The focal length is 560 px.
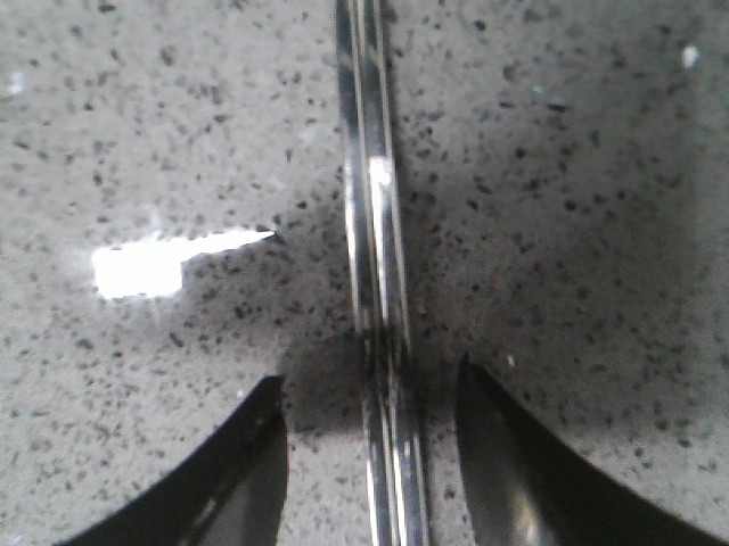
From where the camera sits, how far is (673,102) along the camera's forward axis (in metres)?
0.106

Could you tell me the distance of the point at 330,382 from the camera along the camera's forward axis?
0.416 ft

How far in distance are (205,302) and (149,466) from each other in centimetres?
4.6

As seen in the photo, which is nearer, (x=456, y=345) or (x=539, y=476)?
(x=539, y=476)

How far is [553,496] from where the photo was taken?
0.228 feet

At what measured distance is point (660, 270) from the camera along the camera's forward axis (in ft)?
0.379

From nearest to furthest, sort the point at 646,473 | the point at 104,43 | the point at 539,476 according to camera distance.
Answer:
the point at 539,476
the point at 104,43
the point at 646,473

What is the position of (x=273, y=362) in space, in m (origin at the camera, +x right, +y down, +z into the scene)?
(-0.020, 0.023, 0.126)

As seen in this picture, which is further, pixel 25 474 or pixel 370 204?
pixel 25 474

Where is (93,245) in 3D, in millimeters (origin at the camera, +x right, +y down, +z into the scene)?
(-57, -3, 120)

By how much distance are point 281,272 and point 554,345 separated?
61 mm

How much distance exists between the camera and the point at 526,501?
2.78 inches

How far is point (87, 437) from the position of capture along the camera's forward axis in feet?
0.440

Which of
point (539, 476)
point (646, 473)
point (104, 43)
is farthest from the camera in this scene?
point (646, 473)

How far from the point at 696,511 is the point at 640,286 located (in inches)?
2.32

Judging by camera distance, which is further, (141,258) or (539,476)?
(141,258)

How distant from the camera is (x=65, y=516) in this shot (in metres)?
0.141

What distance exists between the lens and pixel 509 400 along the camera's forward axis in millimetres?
97

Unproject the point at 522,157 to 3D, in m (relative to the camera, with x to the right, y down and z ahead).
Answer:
(0.032, -0.020, 0.111)

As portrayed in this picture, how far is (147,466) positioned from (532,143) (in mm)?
114

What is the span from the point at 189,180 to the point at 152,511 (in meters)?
0.067

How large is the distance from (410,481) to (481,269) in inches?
2.10

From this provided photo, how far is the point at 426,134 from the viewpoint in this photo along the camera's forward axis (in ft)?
0.362
